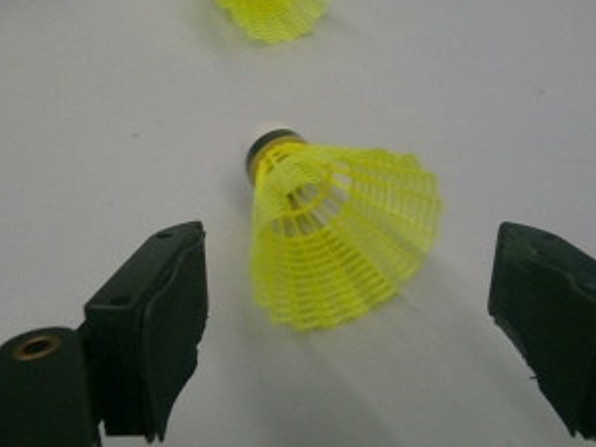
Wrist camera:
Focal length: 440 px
From the viewpoint, the surface at (367, 41) is farther than the surface at (580, 150) by approximately 4.5cm.
Relative to the camera, the surface at (39, 303) sits at a depth of 14.7cm.
The distance between the camera and the surface at (156, 47) comes out to 23.9cm.
The z-distance from the camera to the surface at (423, 282) is 16.1cm.
The extra depth of the surface at (266, 238) over the surface at (117, 403) is 9.6cm.
